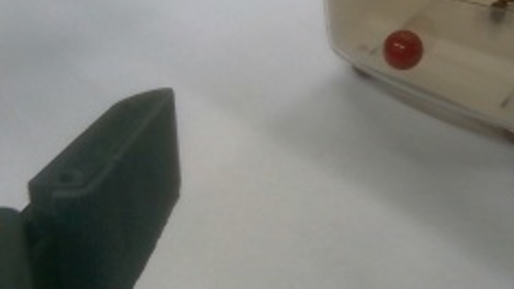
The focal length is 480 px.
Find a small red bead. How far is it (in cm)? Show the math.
Location: (403, 49)
Endpoints: (383, 50), (423, 50)
Size in pixels = 423 - 383 = 40 px
Physical size: about 1.7 cm
Distance from the camera = focal length * physical size / size in pixels = 480 * 1.7 / 40 = 20.4 cm
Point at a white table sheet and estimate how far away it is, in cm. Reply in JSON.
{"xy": [353, 237], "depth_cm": 20.3}
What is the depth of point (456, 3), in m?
0.19
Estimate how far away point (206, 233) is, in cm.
21.2
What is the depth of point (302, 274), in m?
0.19
